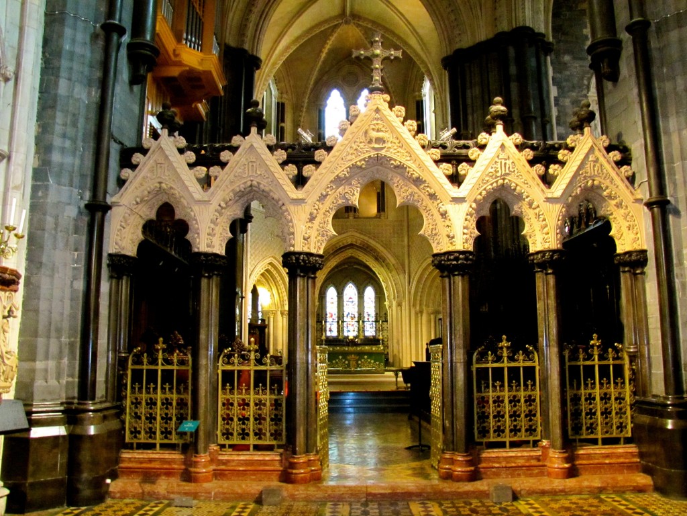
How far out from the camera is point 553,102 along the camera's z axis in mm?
13492

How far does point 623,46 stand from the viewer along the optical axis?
760 centimetres

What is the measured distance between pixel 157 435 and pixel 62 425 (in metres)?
1.10

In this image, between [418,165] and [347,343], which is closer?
[418,165]

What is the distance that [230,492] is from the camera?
6.45 m

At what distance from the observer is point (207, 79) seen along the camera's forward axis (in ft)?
35.6

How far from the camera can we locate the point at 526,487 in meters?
6.56

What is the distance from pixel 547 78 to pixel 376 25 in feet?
30.1

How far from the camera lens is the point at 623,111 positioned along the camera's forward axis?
7605mm

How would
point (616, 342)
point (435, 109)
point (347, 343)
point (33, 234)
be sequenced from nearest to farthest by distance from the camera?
1. point (33, 234)
2. point (616, 342)
3. point (435, 109)
4. point (347, 343)

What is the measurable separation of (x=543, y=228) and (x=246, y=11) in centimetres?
1088

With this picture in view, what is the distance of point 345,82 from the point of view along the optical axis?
24.8 metres

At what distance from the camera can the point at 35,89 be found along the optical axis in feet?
21.0

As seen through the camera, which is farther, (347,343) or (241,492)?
(347,343)

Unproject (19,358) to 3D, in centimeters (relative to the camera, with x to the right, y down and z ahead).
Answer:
(-324, 100, 606)

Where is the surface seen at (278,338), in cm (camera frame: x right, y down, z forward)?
(-239, 293, 2214)

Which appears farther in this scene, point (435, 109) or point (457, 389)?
point (435, 109)

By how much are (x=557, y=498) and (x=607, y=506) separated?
0.54 m

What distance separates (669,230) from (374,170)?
344 cm

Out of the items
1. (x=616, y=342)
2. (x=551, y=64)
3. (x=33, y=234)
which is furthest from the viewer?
(x=551, y=64)

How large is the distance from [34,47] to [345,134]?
3463 mm

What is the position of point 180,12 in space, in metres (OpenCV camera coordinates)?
(-2.85, -4.29, 10.61)

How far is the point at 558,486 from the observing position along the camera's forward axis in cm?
659
